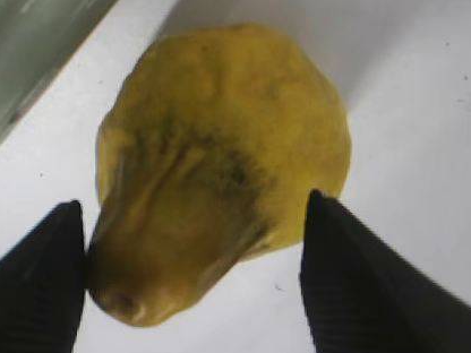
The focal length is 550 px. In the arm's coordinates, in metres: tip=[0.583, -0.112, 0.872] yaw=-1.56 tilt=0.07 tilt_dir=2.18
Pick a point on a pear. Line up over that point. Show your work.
Pear: at (215, 168)
Going straight down, the gripper lands at: (194, 239)
Offset right in the picture ≈ 0.004 m
Offset up in the picture ≈ 0.013 m
Picture right, in the arm's axes = (cos(yaw), sin(yaw)) = (cos(-1.56), sin(-1.56)) = (0.011, -1.000)
Picture up, in the arm's axes = (-sin(yaw), cos(yaw)) = (1.000, 0.011)
Move = offset right × picture right + offset up × picture up = 0.004 × (0.011, -1.000) + 0.013 × (1.000, 0.011) = (0.013, -0.004) m
New position = tip + move = (0.583, -0.112) + (0.013, -0.004) = (0.596, -0.116) m
Distance to move = √(0.013² + (-0.004)²) = 0.014 m
Lined up already (within 0.02 m)? 0.014 < 0.02, so yes
